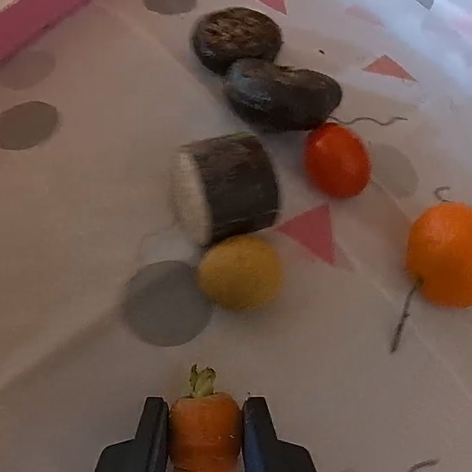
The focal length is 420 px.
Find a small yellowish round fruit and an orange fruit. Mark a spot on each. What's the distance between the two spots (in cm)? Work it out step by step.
Small yellowish round fruit: pixel (241, 269), depth ≈ 12.9 cm
Orange fruit: pixel (453, 251), depth ≈ 13.2 cm
Difference in the image plane ≈ 7.9 cm
Depth difference = 13.2 - 12.9 = 0.3 cm
Distance = √(difference in the image plane² + depth difference²) = √(7.9² + 0.3²) = 7.9 cm
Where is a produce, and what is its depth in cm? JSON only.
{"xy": [203, 420], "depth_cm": 10.9}
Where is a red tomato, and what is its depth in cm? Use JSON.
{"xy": [336, 155], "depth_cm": 15.0}
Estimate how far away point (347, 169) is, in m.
0.151
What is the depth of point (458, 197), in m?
0.178
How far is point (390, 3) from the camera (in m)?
0.215
